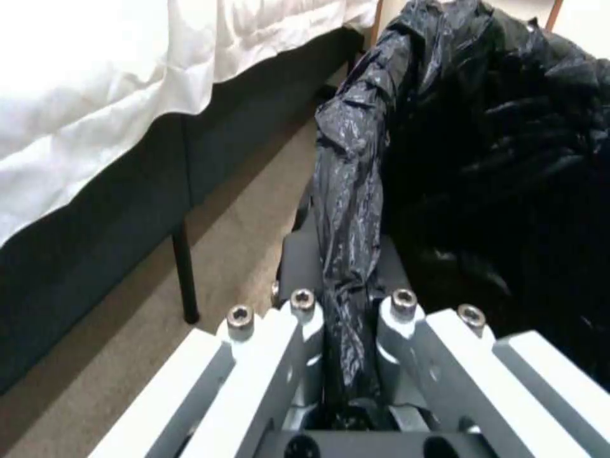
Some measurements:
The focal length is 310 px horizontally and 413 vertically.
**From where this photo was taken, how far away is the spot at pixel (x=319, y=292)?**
That's 9.8cm.

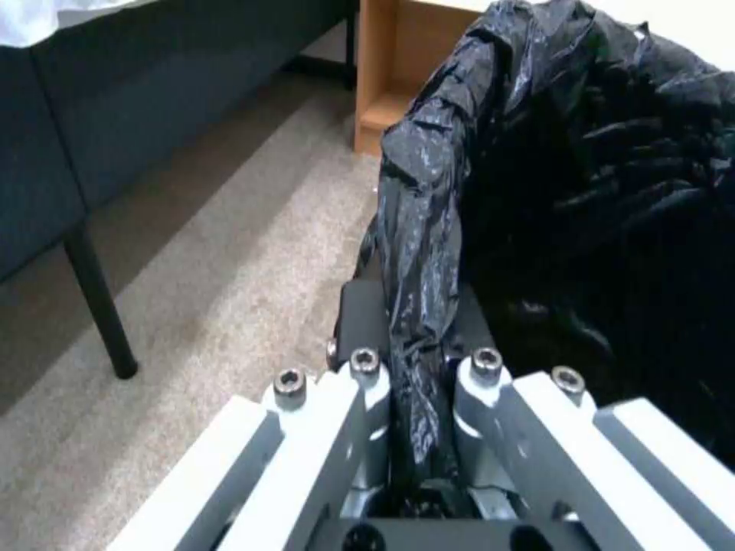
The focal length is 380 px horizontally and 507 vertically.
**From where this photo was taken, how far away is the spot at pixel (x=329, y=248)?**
That's 69.8cm.

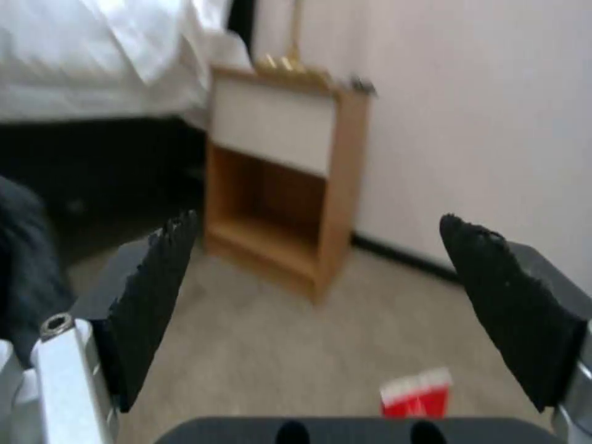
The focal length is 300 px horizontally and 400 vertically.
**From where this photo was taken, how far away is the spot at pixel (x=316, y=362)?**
That's 66.7cm.

